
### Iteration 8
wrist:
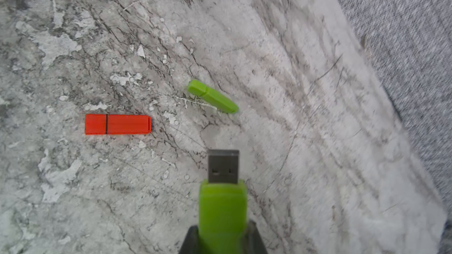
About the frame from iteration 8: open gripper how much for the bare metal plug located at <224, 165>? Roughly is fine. 12mm
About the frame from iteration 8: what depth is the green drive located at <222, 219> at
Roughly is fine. 85mm

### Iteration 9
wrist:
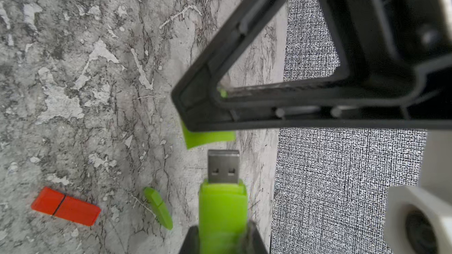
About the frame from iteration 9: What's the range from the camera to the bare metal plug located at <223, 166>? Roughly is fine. 88mm
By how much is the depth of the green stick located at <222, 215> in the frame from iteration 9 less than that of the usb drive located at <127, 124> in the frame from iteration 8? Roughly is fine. 132mm
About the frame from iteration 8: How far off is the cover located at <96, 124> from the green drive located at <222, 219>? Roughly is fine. 168mm
